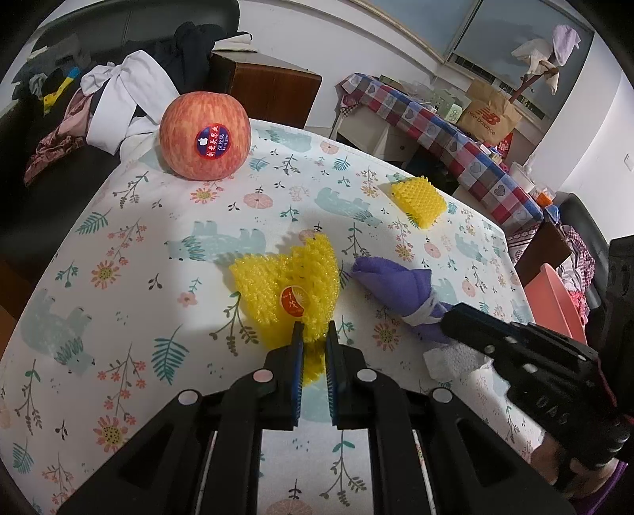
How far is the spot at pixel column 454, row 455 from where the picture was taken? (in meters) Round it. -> About 0.04 m from the camera.
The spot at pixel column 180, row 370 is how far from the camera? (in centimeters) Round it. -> Roughly 10 cm.
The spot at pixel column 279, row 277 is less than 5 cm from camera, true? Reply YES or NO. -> NO
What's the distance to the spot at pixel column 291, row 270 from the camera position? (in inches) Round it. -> 5 in.
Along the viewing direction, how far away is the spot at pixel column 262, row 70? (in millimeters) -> Its depth is about 302 mm.
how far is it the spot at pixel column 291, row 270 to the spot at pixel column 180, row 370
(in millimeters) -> It's about 79 mm.
